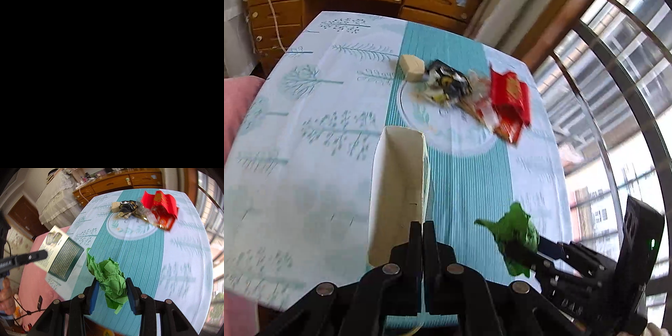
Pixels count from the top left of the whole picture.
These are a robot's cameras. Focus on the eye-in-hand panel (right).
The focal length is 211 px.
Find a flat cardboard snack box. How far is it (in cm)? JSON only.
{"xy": [398, 190], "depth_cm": 14.1}
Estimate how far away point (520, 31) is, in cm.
66.0
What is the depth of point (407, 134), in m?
0.138
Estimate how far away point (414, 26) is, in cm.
45.5
